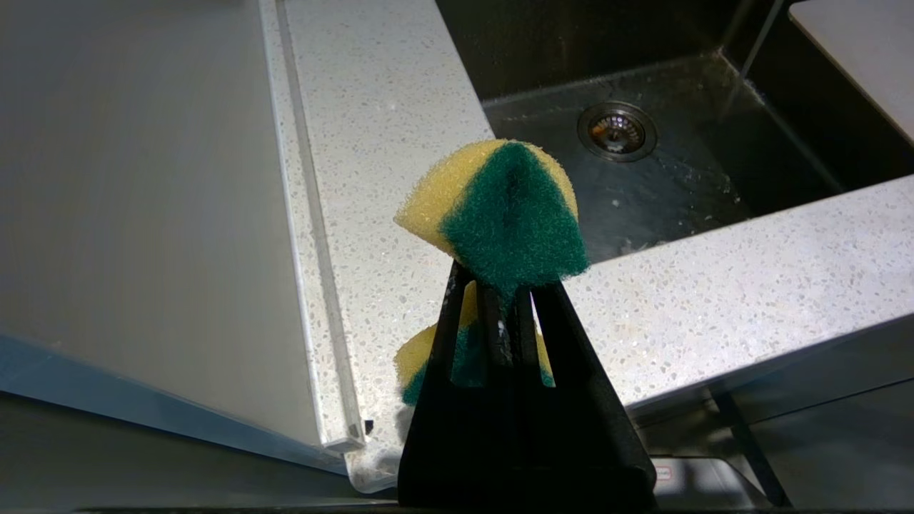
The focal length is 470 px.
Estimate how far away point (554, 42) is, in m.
0.661
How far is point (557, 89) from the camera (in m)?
0.726
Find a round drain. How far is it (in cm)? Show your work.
Position in the image: (617, 133)
Edges: (578, 132), (655, 132)
Size in pixels = 655 - 578 = 77 px
Actual size ≈ 11.7 cm
Distance = focal length * actual size / size in pixels = 470 * 11.7 / 77 = 71.4 cm
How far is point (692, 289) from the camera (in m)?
0.324
